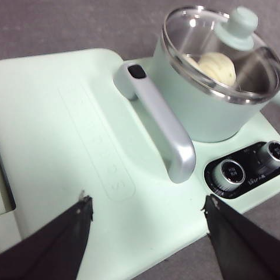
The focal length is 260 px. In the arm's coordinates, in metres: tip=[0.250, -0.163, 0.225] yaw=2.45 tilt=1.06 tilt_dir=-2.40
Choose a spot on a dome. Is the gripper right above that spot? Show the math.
Dome: pixel (197, 36)
Going straight down, the gripper lands at: (117, 267)
Offset right in the image ≈ 0.083 m
Offset up in the image ≈ 0.287 m
Image right, in the arm's axes = (cos(yaw), sin(yaw)) = (cos(2.45), sin(2.45)) = (-0.770, 0.638)
Image up, in the arm's axes = (-sin(yaw), cos(yaw)) = (-0.638, -0.770)
Move = offset right * image right + offset up * image up = 0.083 * (-0.770, 0.638) + 0.287 * (-0.638, -0.770) = (-0.247, -0.168) m
Goal = tip + move = (0.250, -0.163) + (-0.247, -0.168) = (0.003, -0.331) m
Distance to move = sqrt((-0.247)^2 + (-0.168)^2) = 0.299 m
Lined up (within 0.02 m)? 0.299 >= 0.02, so no
